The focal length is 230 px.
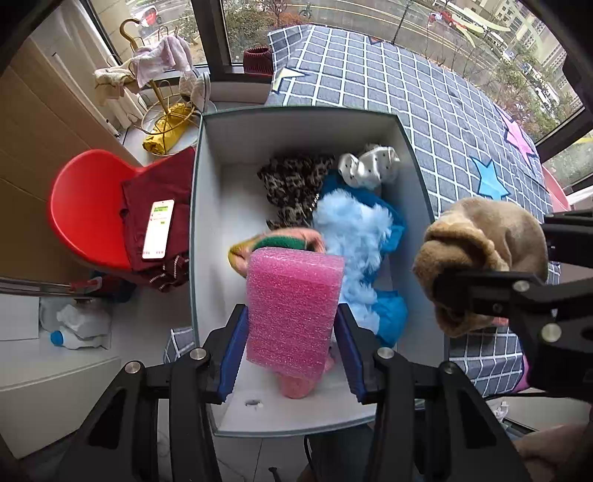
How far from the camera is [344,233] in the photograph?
0.184 metres

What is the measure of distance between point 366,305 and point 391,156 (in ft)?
0.477

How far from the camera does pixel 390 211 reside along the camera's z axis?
21.3cm

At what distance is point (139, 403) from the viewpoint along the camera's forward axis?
0.157 feet

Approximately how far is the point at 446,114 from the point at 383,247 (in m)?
0.386

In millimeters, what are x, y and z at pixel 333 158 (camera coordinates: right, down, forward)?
(46, -102, 230)

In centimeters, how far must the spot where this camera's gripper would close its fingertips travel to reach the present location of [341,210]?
9.8

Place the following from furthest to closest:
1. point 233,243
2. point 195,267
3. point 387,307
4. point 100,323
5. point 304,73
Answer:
point 100,323
point 304,73
point 233,243
point 387,307
point 195,267

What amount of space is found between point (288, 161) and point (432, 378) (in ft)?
0.761

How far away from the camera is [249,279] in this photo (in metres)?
0.110

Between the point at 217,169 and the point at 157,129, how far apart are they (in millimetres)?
841

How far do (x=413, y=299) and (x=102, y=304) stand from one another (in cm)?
102.9

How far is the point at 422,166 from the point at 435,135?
0.095 meters

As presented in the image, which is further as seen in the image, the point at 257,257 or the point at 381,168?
the point at 381,168

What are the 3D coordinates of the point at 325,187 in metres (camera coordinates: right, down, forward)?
(0.038, -0.071, 0.241)

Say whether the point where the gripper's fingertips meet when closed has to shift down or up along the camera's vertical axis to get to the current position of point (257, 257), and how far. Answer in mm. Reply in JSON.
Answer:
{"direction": "up", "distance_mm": 32}

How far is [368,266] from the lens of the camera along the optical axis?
0.620 feet

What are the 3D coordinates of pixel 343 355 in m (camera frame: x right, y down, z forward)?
(0.023, 0.046, 0.093)

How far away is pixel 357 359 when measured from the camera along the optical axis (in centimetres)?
7.7

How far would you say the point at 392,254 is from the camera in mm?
247

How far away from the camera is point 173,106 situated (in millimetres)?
788

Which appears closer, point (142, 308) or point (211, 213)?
point (211, 213)

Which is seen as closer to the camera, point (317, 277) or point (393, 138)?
point (317, 277)

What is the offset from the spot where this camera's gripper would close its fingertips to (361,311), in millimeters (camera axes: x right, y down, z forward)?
(61, 17, 57)

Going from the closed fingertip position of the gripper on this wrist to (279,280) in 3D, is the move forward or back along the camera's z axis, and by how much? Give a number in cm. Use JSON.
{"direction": "back", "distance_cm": 2.5}

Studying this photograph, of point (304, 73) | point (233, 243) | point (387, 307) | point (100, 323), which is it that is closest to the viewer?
point (387, 307)

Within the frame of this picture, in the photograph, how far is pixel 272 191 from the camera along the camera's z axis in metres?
0.232
